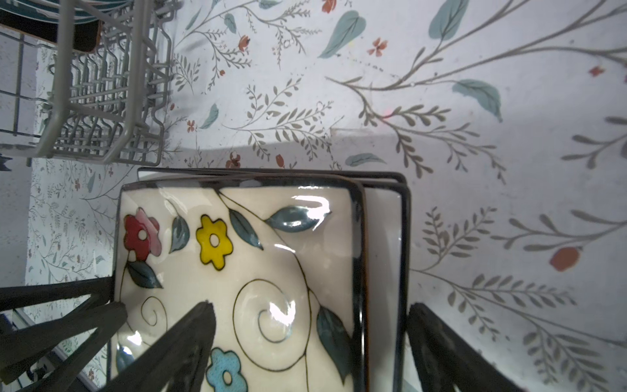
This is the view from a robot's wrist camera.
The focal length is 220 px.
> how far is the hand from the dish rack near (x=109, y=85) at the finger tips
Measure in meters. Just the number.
0.381
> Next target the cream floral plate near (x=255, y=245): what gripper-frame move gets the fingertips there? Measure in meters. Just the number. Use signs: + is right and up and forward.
(-0.031, +0.004, +0.039)
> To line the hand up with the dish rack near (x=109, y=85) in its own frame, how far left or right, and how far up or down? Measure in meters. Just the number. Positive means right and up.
(-0.266, +0.074)
